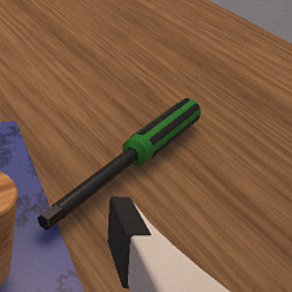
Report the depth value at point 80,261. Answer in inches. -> 7.4 inches
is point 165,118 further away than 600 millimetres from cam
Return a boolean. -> false
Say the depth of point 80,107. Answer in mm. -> 283 millimetres
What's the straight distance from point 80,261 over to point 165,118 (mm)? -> 107 millimetres
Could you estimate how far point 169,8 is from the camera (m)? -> 0.468 metres
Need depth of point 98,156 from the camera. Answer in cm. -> 24.8 centimetres
